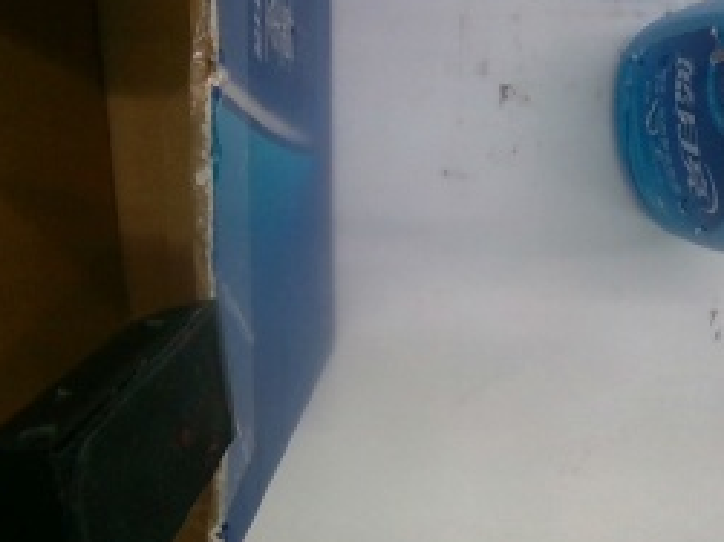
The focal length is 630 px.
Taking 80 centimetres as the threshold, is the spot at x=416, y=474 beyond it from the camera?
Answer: no
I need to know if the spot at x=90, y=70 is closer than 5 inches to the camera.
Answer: no
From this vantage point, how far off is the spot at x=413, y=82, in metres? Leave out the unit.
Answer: 0.276
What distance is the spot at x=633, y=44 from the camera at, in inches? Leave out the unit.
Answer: 9.9
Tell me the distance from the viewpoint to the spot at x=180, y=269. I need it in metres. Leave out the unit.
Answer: 0.293
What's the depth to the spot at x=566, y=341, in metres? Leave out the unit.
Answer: 0.296
